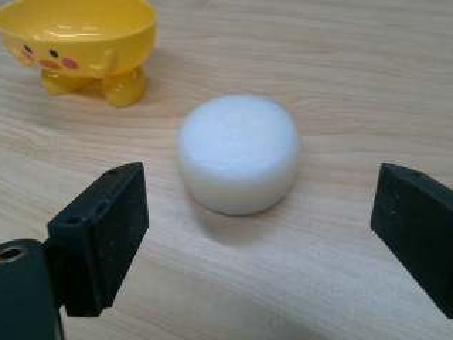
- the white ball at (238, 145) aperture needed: 6.0 cm
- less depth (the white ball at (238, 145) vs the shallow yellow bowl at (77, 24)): the white ball
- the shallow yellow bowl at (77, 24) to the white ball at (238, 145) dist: 19.3 cm
